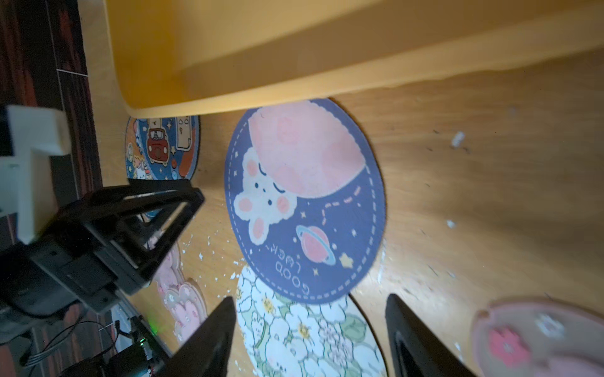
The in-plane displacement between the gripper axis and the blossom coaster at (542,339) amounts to 119 mm to the right and 23 mm down.
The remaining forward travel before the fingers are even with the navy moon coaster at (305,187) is 96 mm.
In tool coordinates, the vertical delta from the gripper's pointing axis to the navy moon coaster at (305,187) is 8 mm up.
